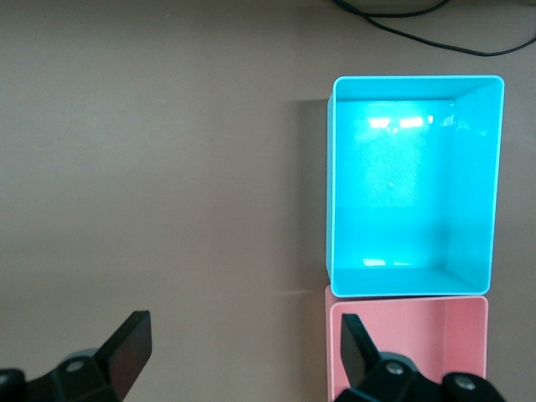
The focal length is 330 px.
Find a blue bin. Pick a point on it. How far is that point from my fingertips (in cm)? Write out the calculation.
Where the fingertips would meet: pixel (248, 320), depth ≈ 16.4 cm
Blue bin: pixel (414, 141), depth ≈ 55.9 cm
Ahead = object depth - fingertip depth = 55.9 - 16.4 = 39.5 cm
Right of the fingertips ≈ 26.1 cm
Down from the fingertips ≈ -16.5 cm
Straight-line distance = √(ahead² + right² + down²) = √(39.5² + 26.1² + (-16.5)²) = 50.1 cm
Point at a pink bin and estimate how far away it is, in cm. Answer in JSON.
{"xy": [440, 332], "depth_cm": 59.3}
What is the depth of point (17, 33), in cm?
54.1
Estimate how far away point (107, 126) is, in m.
0.56
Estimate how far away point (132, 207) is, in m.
0.57
